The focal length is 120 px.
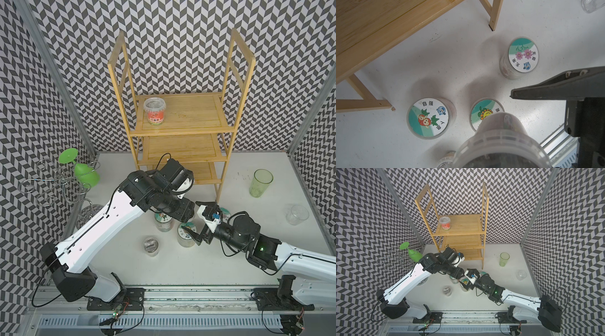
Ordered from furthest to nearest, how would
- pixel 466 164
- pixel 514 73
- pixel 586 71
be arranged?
pixel 514 73 → pixel 586 71 → pixel 466 164

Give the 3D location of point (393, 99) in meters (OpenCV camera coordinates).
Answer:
(-0.190, 0.040, 0.351)

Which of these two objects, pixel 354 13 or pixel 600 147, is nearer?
pixel 600 147

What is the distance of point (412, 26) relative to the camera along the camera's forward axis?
0.18m

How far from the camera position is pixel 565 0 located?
378 millimetres

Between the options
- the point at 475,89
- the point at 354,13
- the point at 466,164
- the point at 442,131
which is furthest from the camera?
the point at 475,89

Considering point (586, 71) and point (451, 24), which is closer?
point (586, 71)

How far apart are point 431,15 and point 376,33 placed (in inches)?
2.73

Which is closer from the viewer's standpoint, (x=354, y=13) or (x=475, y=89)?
(x=354, y=13)

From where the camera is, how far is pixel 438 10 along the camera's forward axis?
0.613ft

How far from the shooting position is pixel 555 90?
3.32 inches

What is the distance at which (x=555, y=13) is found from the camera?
0.37m

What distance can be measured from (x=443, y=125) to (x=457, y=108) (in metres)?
0.09

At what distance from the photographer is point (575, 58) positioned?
1.179 feet

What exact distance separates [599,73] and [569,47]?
39.6cm

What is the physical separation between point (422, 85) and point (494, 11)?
25.0cm

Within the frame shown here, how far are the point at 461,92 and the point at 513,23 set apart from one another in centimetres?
25.3

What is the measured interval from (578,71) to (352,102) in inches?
14.05

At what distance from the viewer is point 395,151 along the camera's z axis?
1.111ft

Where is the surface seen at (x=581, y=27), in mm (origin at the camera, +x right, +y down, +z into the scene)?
(378, -186, 370)

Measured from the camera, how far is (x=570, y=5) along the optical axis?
0.38 metres

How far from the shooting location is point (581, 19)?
373 mm

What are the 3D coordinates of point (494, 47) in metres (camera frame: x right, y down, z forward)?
(0.074, -0.098, 0.363)
